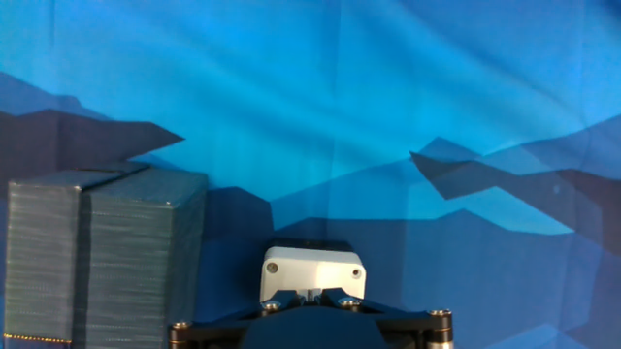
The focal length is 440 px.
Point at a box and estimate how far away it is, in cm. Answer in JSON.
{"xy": [312, 271], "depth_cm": 29.4}
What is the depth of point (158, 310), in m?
0.216
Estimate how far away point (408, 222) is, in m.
0.363
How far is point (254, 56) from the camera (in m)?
0.342
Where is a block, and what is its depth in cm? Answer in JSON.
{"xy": [97, 254], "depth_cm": 20.8}
